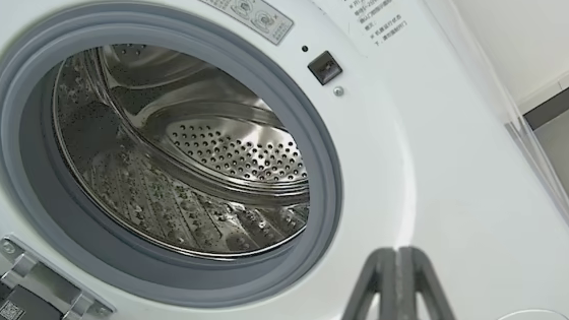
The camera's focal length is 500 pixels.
The surface at column 257, row 43 from the surface at column 308, row 45, distance?
=> approx. 1.7 in
Tell me the distance from the viewpoint to the surface at column 542, row 205.
=> approx. 17.8 in
How far back from the lens is the surface at column 308, row 45?
=> approx. 17.4 in
Which is closer: the surface at column 374, row 25, the surface at column 314, row 302?
=> the surface at column 374, row 25
Along the viewing direction, how far away is the surface at column 146, row 295?
=> approx. 24.8 in
How far does the surface at column 257, row 43 lie from the point of view of this shot?
=> approx. 17.8 in
Based on this photo, what's the distance between the surface at column 542, row 205 and the surface at column 548, row 298?
=> approx. 5.1 in
How far back from the lens is the surface at column 548, row 298?
=> approx. 19.9 in
